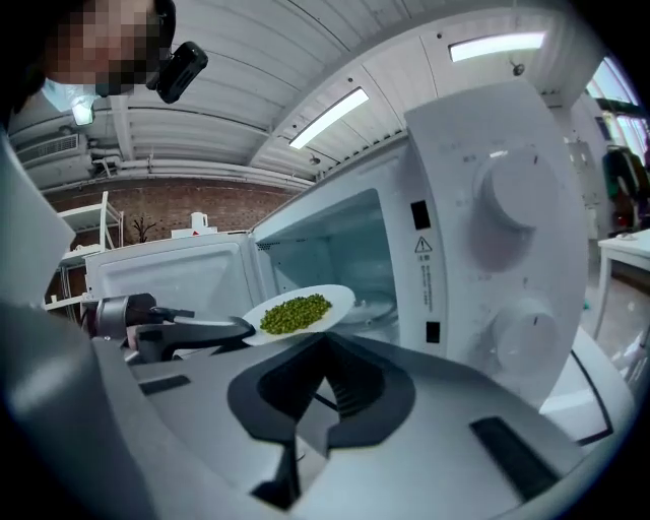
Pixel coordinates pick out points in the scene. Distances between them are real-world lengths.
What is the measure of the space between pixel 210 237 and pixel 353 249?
0.349 metres

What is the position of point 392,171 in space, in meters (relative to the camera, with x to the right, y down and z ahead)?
(0.051, -0.065, 0.102)

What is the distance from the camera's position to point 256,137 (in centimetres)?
178.8

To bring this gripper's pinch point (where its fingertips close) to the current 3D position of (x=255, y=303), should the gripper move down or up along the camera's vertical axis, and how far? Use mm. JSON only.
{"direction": "down", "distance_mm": 43}

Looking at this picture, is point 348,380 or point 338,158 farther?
point 338,158

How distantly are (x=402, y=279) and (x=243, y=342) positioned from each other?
14.5cm

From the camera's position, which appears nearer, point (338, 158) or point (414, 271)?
point (414, 271)

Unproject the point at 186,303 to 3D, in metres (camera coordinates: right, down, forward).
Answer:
(-0.238, 0.081, 0.204)

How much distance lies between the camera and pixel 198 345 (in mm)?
86

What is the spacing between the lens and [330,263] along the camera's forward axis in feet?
1.536

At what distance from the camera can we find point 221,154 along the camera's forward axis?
1883 mm

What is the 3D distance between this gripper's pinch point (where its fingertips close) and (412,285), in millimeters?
82

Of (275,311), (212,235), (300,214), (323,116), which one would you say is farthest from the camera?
(323,116)

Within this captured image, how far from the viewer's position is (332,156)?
103.73 inches

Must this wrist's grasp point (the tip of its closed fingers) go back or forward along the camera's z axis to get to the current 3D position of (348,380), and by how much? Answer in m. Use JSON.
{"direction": "back", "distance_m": 0.031}

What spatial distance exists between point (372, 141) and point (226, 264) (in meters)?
3.070

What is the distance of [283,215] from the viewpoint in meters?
0.217

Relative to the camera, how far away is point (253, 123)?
4.921ft

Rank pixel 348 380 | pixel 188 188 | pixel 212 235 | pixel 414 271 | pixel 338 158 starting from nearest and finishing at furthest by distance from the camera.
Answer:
pixel 348 380, pixel 414 271, pixel 212 235, pixel 188 188, pixel 338 158

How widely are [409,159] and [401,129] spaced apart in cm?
304.5

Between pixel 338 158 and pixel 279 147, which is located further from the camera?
pixel 338 158

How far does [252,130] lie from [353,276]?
6.979ft

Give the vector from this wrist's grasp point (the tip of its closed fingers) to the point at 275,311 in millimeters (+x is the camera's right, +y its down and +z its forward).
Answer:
(-47, 7, 52)

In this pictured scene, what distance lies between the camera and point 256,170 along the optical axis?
7.036 feet

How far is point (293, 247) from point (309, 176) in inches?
130.87

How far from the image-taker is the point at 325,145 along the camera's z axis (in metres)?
2.269

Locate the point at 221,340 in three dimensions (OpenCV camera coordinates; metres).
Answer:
(-0.083, 0.068, 0.101)
